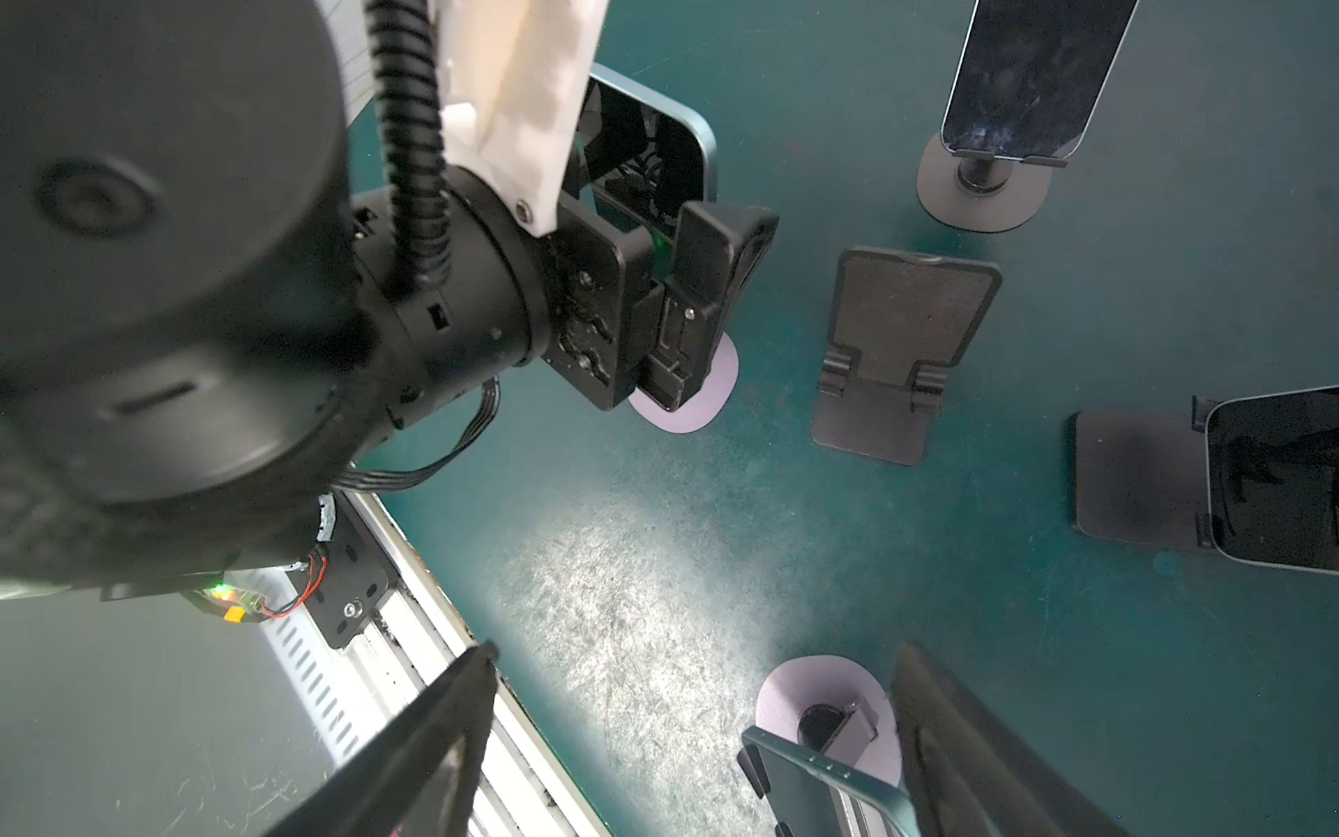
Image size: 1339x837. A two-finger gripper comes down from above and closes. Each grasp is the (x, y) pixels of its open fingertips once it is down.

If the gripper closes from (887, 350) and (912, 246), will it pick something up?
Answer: Yes

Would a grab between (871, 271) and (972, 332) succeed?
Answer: No

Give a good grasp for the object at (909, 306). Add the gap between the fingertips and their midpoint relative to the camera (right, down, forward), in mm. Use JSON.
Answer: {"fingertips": [[954, 373], [976, 246]], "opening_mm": 62, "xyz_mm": [130, -42, 224]}

